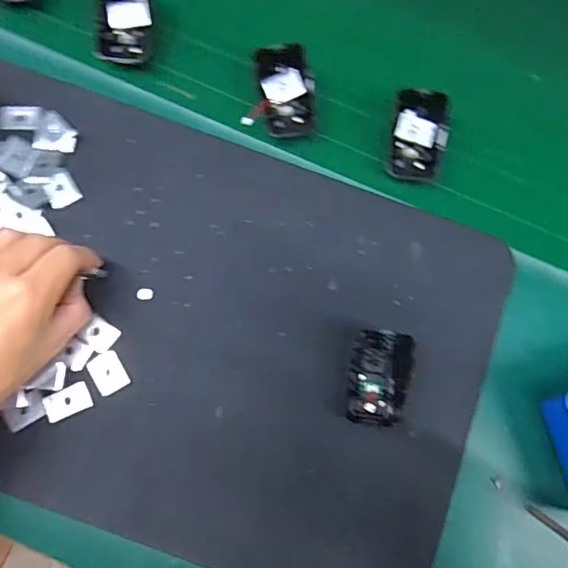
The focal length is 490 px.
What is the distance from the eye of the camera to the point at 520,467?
0.377 m

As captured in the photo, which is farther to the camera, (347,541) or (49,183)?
(49,183)

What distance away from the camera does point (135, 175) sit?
39.6 cm

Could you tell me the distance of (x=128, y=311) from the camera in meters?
0.372

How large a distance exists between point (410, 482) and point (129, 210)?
29.5cm

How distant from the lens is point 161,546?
344 millimetres

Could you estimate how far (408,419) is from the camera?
0.366 m

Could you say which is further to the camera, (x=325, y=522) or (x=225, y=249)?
(x=225, y=249)

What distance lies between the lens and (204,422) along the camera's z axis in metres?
0.361

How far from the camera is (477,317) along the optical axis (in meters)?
0.383

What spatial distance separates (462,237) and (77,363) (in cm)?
31.3

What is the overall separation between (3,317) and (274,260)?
0.185 meters

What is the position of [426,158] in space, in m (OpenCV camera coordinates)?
(0.118, -0.104, 0.406)

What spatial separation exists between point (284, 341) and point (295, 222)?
9.4 centimetres

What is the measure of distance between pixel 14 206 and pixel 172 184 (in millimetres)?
118

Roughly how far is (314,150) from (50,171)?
211 millimetres

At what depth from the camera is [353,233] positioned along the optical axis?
0.391m

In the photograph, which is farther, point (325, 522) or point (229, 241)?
point (229, 241)

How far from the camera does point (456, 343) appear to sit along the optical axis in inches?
14.87

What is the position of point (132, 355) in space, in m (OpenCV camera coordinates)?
(-0.112, 0.053, 0.365)

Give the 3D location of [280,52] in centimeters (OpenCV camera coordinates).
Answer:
(-0.3, -18.4, 39.2)
